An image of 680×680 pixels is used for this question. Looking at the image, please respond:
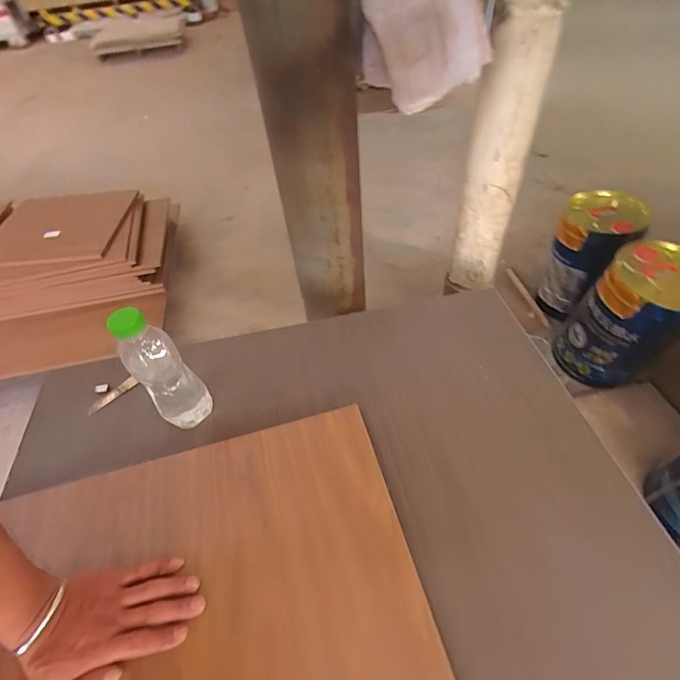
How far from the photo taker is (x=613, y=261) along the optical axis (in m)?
1.083

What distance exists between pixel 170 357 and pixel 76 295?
51.12 inches

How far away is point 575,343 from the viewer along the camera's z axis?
3.985ft

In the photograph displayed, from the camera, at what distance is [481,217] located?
0.784 meters

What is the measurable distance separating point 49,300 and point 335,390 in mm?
1422

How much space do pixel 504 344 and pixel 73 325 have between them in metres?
1.635

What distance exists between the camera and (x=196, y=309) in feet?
5.152

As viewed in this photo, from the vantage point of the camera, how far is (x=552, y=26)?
0.575 metres

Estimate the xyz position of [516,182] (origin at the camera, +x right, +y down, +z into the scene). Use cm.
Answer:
(34.3, -30.6, 72.6)

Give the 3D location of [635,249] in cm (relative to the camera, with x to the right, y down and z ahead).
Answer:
(86.4, -26.4, 109.1)

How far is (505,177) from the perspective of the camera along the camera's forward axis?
71.2 cm

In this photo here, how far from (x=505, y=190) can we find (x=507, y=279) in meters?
1.089

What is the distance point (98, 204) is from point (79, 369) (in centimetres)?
136.2

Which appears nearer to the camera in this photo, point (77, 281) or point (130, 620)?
point (130, 620)

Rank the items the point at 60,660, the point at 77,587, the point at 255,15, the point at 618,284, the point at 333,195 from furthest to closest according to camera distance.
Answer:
the point at 618,284, the point at 333,195, the point at 255,15, the point at 77,587, the point at 60,660

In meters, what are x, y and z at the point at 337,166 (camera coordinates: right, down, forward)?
(-0.005, -0.305, 0.659)

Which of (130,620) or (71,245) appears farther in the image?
(71,245)

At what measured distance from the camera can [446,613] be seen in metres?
0.562

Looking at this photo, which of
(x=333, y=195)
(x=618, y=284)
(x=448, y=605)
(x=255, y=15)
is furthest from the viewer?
(x=618, y=284)

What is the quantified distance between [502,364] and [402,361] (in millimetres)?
168

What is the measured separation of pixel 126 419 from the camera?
603mm

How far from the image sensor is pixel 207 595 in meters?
0.436

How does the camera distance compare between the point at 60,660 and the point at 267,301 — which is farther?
the point at 267,301
